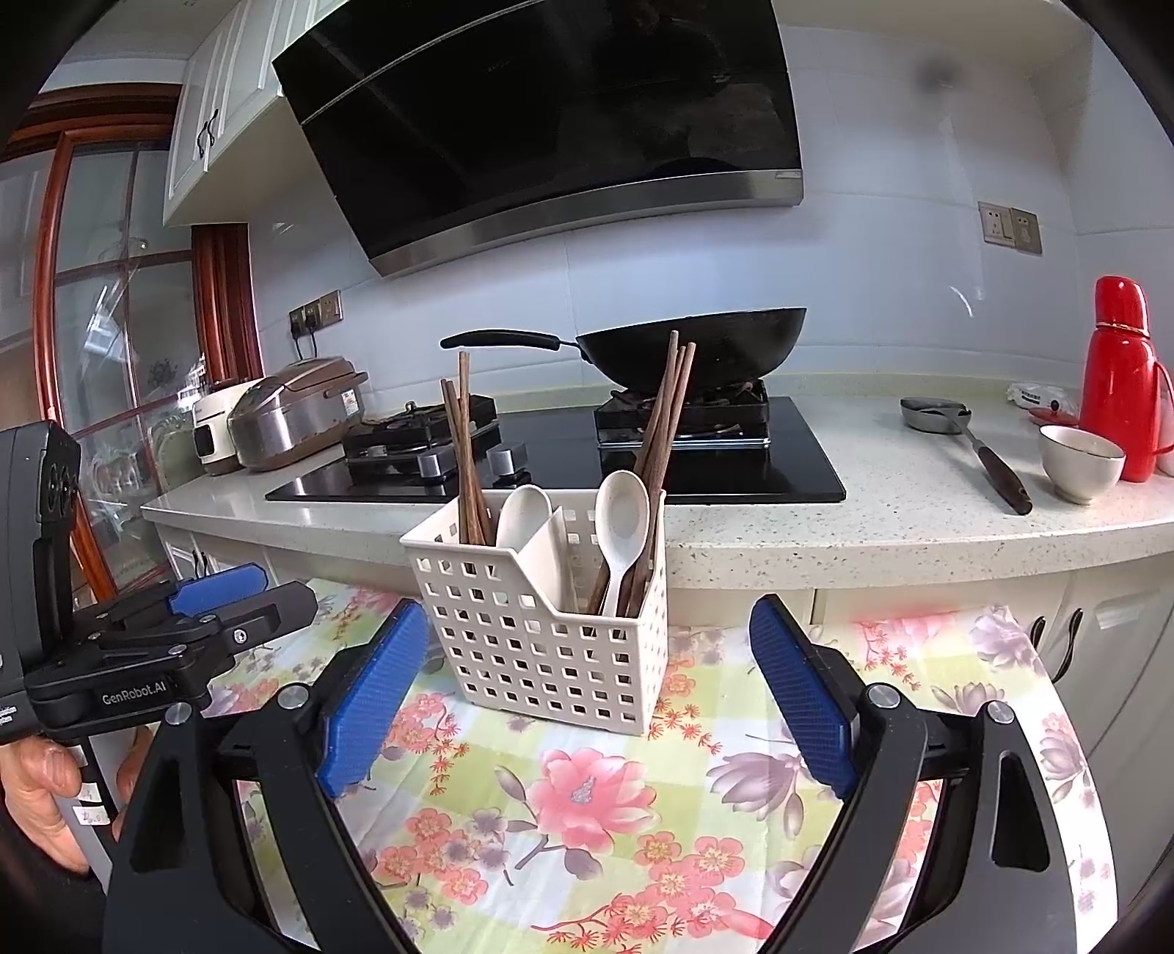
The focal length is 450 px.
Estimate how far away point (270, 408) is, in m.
0.77
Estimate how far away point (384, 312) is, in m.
1.02
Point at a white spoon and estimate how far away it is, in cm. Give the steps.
Pixel: (622, 529)
Edges: (597, 542), (645, 544)
Apparent span = sqrt((645 - 597)^2 + (544 - 542)^2) = 48 px
True span ≈ 2.9 cm
Depth = focal length * true span / apparent span = 450 * 2.9 / 48 = 27.2 cm
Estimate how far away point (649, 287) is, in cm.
81.9
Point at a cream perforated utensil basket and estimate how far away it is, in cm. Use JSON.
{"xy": [544, 639], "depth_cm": 25.3}
